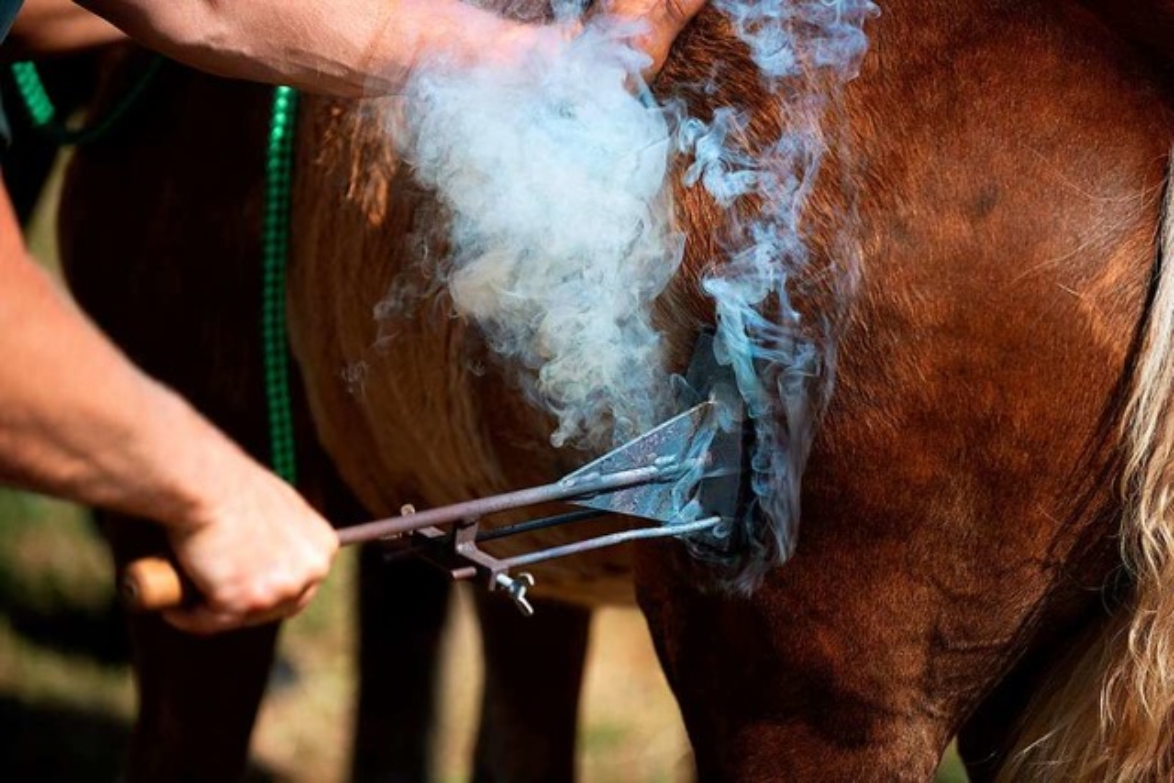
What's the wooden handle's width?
Approx. 0.03 meters
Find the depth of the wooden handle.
Approx. 1.48 meters
